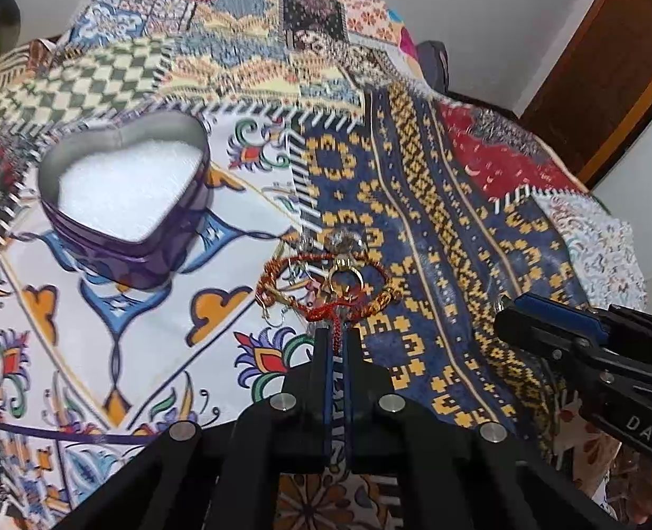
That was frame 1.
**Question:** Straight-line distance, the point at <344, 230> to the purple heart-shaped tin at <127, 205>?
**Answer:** 0.119 metres

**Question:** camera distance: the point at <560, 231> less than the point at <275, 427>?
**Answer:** no

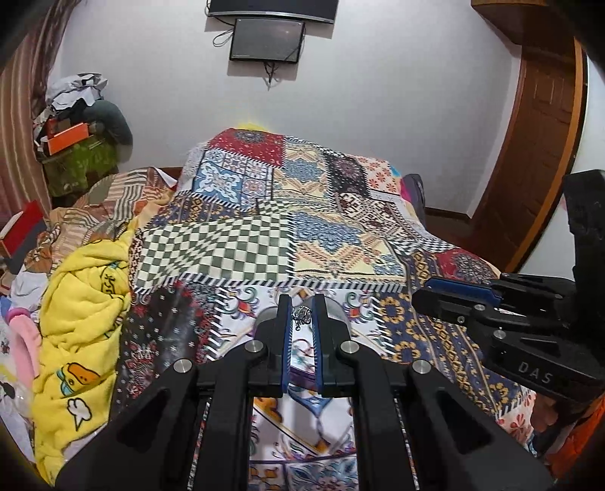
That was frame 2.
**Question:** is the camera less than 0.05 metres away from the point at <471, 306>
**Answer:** no

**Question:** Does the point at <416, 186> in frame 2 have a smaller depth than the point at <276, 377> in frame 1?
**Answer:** no

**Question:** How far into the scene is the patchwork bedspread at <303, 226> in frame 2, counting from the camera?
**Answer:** 0.364 metres

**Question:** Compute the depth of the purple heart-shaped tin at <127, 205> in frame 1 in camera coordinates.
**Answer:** 0.128 metres

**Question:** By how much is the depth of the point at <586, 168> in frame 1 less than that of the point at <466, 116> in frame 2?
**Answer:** 0.434 metres

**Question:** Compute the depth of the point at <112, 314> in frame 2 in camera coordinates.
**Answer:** 0.264 metres

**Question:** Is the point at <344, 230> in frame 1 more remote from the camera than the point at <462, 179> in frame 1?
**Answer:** no

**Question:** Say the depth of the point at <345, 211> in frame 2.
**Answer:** 0.609 metres

